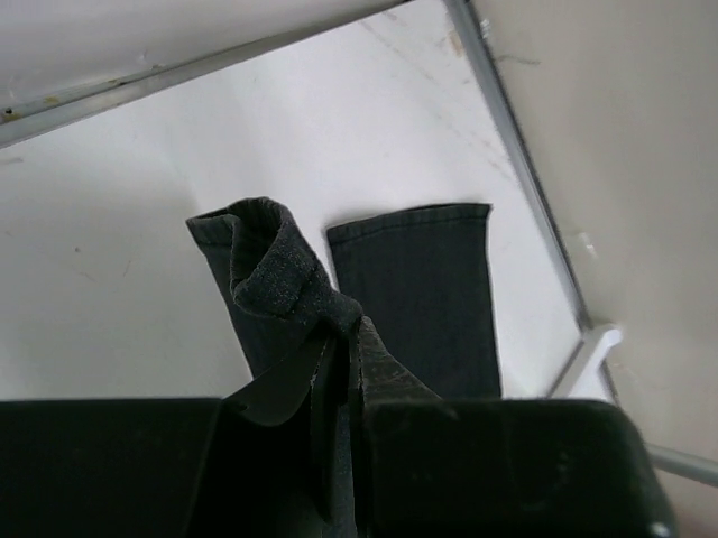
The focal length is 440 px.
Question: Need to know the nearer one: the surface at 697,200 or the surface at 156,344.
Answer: the surface at 156,344

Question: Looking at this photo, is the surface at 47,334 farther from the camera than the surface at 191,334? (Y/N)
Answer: N

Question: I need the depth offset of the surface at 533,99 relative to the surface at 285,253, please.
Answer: 39.3 cm

